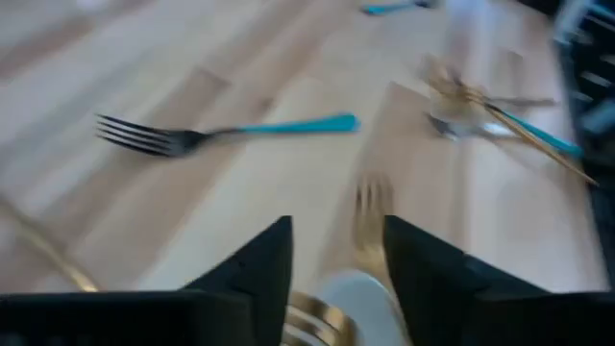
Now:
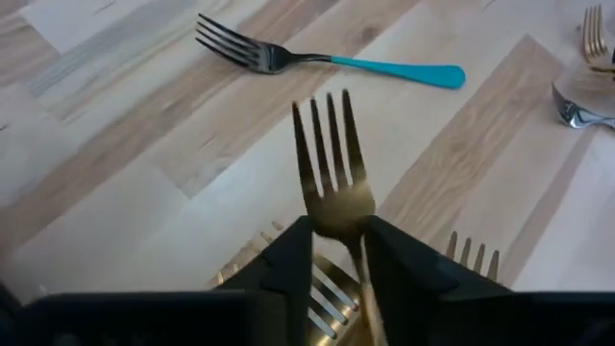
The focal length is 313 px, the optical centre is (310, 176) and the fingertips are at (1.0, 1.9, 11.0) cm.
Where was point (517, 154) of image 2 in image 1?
[420, 168]
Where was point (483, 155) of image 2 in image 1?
[394, 175]
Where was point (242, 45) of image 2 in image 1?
[151, 136]
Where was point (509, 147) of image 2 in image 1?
[412, 165]
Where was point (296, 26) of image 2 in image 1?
[201, 111]
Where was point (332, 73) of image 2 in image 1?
[243, 143]
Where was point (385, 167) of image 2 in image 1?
[314, 214]
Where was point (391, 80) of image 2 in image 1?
[296, 137]
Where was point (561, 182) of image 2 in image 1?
[461, 181]
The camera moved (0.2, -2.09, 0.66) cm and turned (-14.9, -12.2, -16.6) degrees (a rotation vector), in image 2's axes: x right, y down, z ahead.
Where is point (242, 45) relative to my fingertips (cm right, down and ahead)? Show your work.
Match in image 1: (151, 136)
Lens distortion: small
Without the rotation = (151, 136) rotated by (14.9, 12.2, 16.6) degrees = (247, 20)
Disparity in y = 20 - 45 = -25 px
Pixels from centre = 20 - 176 = -156 px
Depth = (focal length · move down - pixels from centre · move ahead) / disparity = (313 · (-2.09) - (-156) · 0.66) / (-25) = (-654.17 - (-102.96)) / (-25) = -551.21 / (-25) = 22.0 cm
Right of the camera = (x - centre x) · depth / focal length = (242 - 310) · 22.0 / 313 = -4.8 cm
Down from the camera = (y - centre y) · depth / focal length = (45 - 176) · 22.0 / 313 = -9.2 cm
Offset = (right, down, depth) - fingertips = (-4.8, -9.2, 22.0) - (1.0, 1.9, 11.0) = (-5.8, -11.1, 11.0) cm
Between the fingers? no
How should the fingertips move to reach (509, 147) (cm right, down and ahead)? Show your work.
Match in image 1: (412, 165)
Lens distortion: small
Without the rotation = (412, 165) rotated by (14.9, 12.2, 16.6) degrees = (508, 121)
Disparity in y = 121 - 147 = -26 px
Pixels from centre = 121 - 176 = -55 px
Depth = (focal length · move down - pixels from centre · move ahead) / disparity = (313 · (-2.09) - (-55) · 0.66) / (-26) = (-654.17 - (-36.3)) / (-26) = -617.87 / (-26) = 23.8 cm
Right of the camera ≈ 15.3 cm
Down from the camera ≈ -2.2 cm
Offset = (right, down, depth) - fingertips = (15.3, -2.2, 23.8) - (1.0, 1.9, 11.0) = (14.3, -4.1, 12.8) cm
Between the fingers? no
